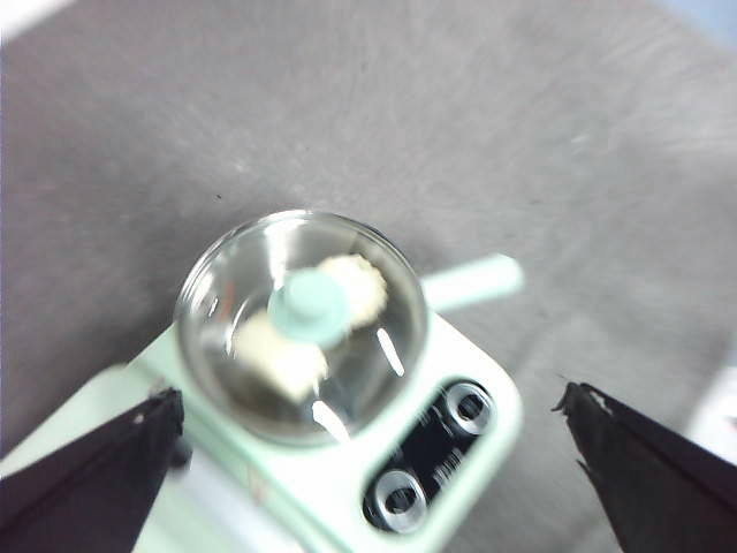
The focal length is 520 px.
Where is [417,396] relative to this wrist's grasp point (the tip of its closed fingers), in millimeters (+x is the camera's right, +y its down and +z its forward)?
(30, 64, 284)

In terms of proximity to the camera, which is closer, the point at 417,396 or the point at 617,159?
the point at 417,396

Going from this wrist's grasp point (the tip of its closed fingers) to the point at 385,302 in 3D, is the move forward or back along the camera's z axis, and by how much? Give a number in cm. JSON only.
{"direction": "forward", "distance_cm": 23.3}

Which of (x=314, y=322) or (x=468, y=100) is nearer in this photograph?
(x=314, y=322)

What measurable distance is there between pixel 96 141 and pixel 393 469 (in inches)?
16.55

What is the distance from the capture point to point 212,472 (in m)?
0.313

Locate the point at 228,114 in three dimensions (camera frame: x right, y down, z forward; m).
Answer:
(-0.156, -0.170, 0.549)

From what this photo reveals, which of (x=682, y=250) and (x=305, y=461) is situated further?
(x=682, y=250)

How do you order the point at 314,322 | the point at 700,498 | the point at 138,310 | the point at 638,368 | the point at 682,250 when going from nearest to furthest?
the point at 700,498
the point at 314,322
the point at 138,310
the point at 638,368
the point at 682,250

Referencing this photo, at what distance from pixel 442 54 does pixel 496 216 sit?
0.711 feet

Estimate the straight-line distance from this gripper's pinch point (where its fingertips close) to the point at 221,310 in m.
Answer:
0.231

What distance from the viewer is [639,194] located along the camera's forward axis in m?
0.581

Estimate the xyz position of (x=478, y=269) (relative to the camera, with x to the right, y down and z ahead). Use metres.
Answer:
(0.075, -0.006, 0.386)

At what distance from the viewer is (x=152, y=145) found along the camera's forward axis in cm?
52.4

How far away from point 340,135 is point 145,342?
0.930ft

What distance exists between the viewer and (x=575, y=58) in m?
0.644

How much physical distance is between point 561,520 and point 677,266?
290 millimetres

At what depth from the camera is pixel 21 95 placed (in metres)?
0.526

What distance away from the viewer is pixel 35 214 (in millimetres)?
482

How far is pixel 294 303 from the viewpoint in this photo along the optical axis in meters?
0.290

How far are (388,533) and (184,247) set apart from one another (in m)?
0.306

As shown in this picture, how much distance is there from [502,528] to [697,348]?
0.874 ft

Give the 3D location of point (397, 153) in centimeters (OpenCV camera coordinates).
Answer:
(2.2, -13.2, 56.1)

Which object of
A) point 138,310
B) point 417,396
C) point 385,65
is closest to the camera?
point 417,396

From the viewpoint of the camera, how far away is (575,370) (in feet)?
1.623

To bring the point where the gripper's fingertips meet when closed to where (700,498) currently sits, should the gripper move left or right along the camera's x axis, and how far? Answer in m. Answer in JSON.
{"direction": "right", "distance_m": 0.047}

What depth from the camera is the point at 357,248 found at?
355 millimetres
